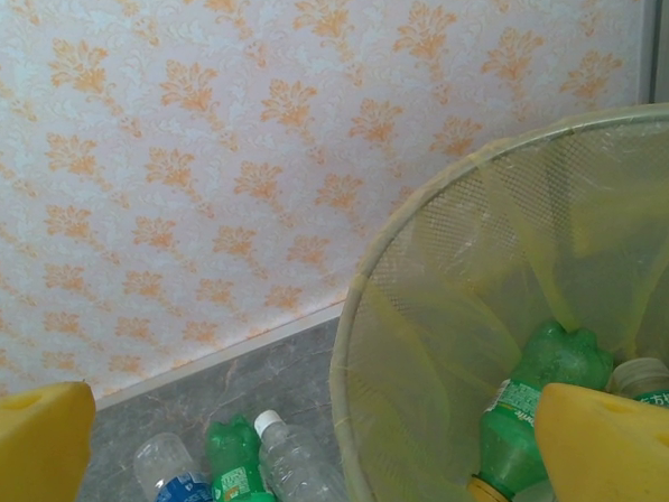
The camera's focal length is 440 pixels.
[request] A gripper heading camera-left to come level with the orange cap at (490, 495) halts here. Which error is this, overshot or stopped short?
[reply] Overshot
[request] Shifting the gripper to the camera's right: is that moving closer to the orange cap at (490, 495)?
[reply] Yes
[request] Which half of the frame is the better place to drop a tool that must not touch the green bottle at (232, 468), right or left?
[reply] Right
[request] Judging sizes from this photo as if everything were the same distance away, would you overestimate or underestimate the size of the orange cap at (490, 495) relative to the green bottle at (232, 468)?
[reply] Overestimate
